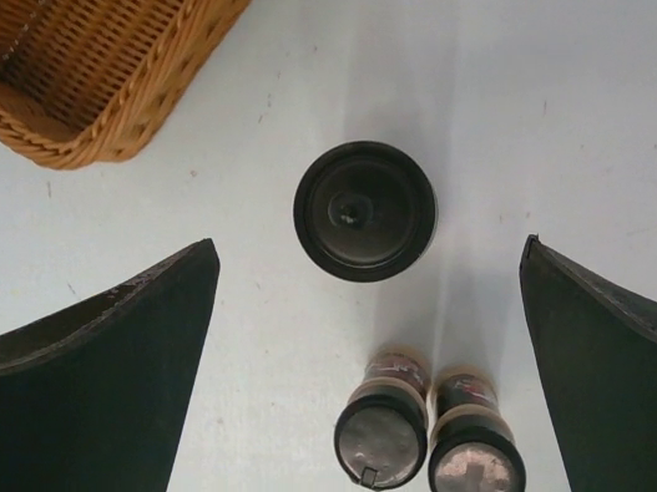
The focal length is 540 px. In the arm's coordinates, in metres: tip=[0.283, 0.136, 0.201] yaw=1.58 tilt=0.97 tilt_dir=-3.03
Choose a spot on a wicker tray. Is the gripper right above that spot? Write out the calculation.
Wicker tray: at (54, 4)
Going straight down, the gripper lands at: (393, 247)
Offset right in the image ≈ -0.244 m
Offset up in the image ≈ 0.161 m
Image right, in the arm's axes = (cos(yaw), sin(yaw)) = (cos(1.58), sin(1.58)) = (-0.009, 1.000)
Image up, in the arm's axes = (-sin(yaw), cos(yaw)) = (-1.000, -0.009)
Move = offset right × image right + offset up × image up = -0.244 × (-0.009, 1.000) + 0.161 × (-1.000, -0.009) = (-0.159, -0.245) m
Target = tip + move = (0.283, 0.136) + (-0.159, -0.245) = (0.124, -0.109) m
Distance to move = √((-0.159)² + (-0.245)²) = 0.292 m
Lined up (within 0.02 m)? 0.292 ≥ 0.02, so no
